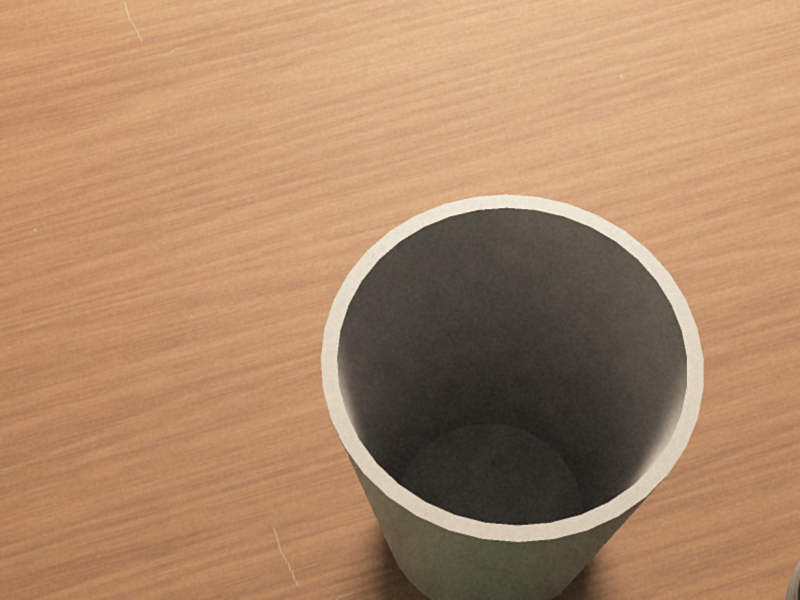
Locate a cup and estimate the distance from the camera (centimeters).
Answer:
(508, 390), 35.2 centimeters

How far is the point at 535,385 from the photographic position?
0.346 metres

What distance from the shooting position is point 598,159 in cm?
40.5

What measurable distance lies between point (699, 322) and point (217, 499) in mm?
130

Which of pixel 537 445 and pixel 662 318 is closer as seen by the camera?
pixel 662 318

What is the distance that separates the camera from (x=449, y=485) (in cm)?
35.8

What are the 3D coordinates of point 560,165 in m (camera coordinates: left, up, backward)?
(-0.043, 0.036, -0.404)

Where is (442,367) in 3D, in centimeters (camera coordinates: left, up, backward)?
(-1.0, -1.5, -33.9)

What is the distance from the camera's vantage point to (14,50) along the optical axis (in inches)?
16.64

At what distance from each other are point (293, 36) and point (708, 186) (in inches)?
4.87

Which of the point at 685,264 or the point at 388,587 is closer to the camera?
the point at 388,587

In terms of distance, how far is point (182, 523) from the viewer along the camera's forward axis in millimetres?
358

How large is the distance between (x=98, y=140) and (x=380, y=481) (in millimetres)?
178

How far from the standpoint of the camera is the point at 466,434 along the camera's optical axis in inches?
14.33

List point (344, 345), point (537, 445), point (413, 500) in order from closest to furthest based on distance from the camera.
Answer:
point (413, 500) → point (344, 345) → point (537, 445)

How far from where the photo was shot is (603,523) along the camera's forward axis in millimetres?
266

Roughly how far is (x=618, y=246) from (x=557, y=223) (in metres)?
0.013

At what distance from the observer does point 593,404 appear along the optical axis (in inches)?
13.14
